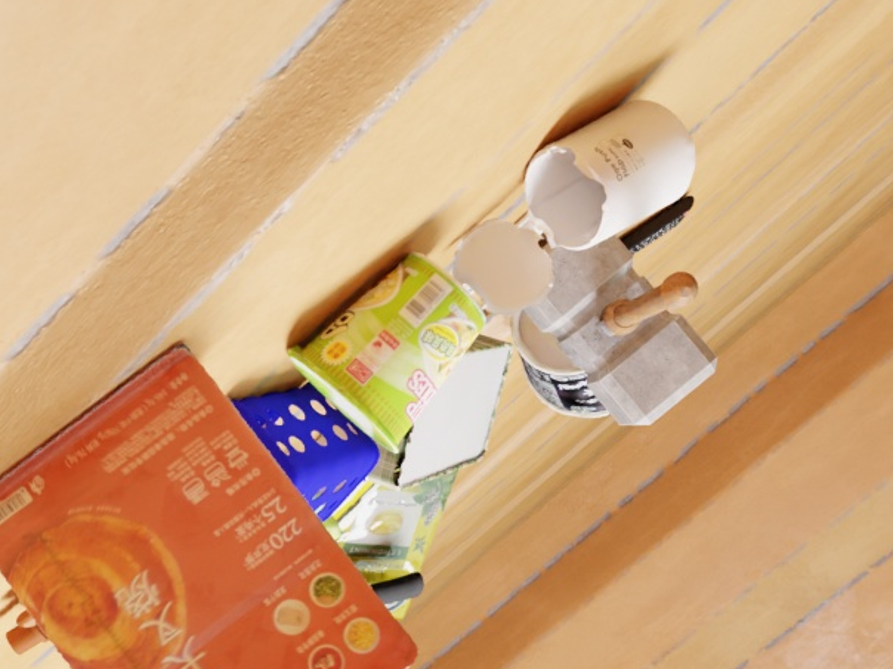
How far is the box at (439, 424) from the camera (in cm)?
112.6
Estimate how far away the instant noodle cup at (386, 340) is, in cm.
90.7
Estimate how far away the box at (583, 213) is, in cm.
93.9
